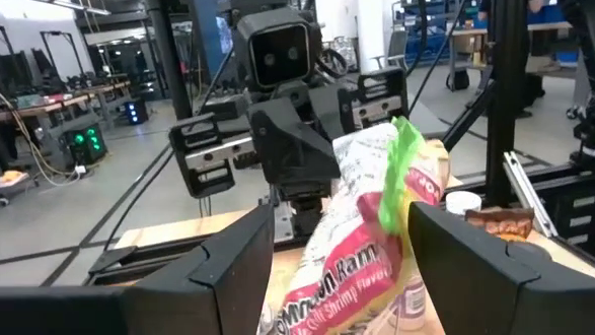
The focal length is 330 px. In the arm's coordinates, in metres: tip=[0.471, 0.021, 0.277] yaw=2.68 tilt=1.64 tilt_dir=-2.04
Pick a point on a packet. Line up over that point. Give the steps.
Packet: at (357, 264)
Where the gripper would land: (342, 233)
Gap right in the image ≈ 0.003 m
Gap up in the image ≈ -0.008 m
Image right, in the arm's axes = (cos(yaw), sin(yaw)) = (cos(2.68), sin(2.68)) = (-0.895, 0.445)
Image up, in the arm's axes = (-sin(yaw), cos(yaw)) = (-0.445, -0.895)
Move = gap right * image right + gap up * image up = 0.003 * (-0.895, 0.445) + (-0.008) * (-0.445, -0.895) = (0.001, 0.008) m
Target = tip + move = (0.471, 0.021) + (0.001, 0.008) = (0.472, 0.029) m
Length of the move = sqrt(0.001^2 + 0.008^2) = 0.008 m
Lined up to begin with (within 0.02 m)? 0.008 < 0.02, so yes
